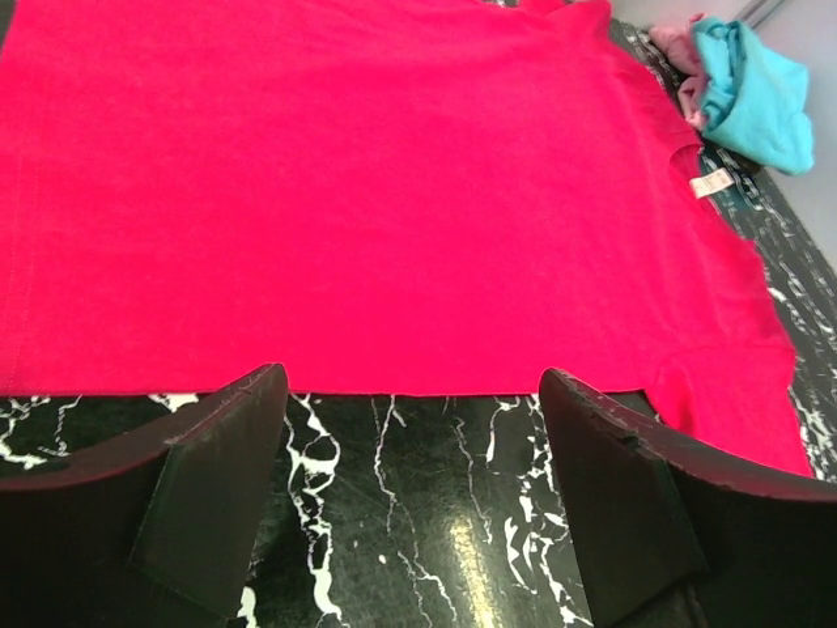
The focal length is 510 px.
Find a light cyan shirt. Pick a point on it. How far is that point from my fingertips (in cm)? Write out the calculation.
Where the fingertips would meet: at (413, 385), depth ~ 14.9 cm
Light cyan shirt: at (759, 92), depth ~ 64.2 cm
Forward = object depth - fingertip depth = 64.2 - 14.9 = 49.3 cm
Right of the fingertips ~ 43.3 cm
Down from the fingertips ~ -30.8 cm
Straight-line distance = sqrt(forward**2 + right**2 + down**2) = sqrt(49.3**2 + 43.3**2 + (-30.8)**2) = 72.5 cm
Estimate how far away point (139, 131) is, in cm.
29.1
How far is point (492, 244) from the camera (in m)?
0.381
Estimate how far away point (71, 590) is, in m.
0.062
